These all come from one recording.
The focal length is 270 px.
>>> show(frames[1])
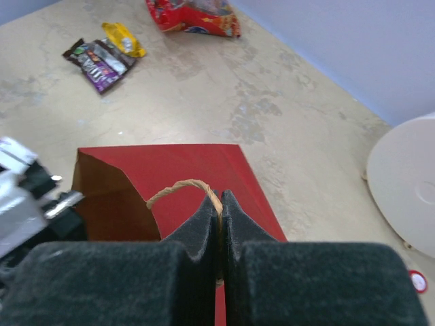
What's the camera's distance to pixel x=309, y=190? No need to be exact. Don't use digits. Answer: Fifty-three centimetres
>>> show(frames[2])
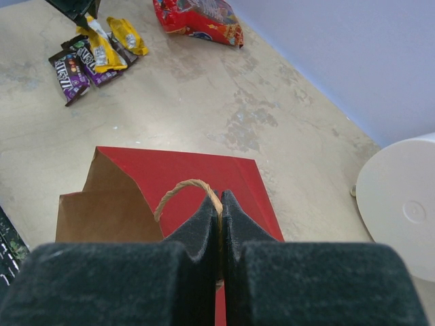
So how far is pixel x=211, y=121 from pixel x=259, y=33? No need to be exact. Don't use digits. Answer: Thirty-four centimetres
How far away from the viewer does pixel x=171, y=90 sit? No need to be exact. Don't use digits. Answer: Fifty-nine centimetres
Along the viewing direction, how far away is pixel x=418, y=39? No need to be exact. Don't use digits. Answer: Fifty centimetres
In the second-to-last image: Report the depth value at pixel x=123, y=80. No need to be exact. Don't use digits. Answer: Fifty-nine centimetres
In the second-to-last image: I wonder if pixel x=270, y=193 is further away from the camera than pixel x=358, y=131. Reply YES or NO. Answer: NO
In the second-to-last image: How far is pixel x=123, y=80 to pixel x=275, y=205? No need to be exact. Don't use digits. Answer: Forty-two centimetres
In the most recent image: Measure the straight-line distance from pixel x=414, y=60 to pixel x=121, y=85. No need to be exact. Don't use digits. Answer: Sixty centimetres
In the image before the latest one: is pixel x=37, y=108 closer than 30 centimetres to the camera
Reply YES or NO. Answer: NO
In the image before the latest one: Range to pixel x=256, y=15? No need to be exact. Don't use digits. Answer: Seventy-two centimetres
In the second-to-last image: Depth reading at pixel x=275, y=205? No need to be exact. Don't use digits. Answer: Fifty-one centimetres
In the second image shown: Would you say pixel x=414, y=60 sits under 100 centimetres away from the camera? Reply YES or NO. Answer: YES
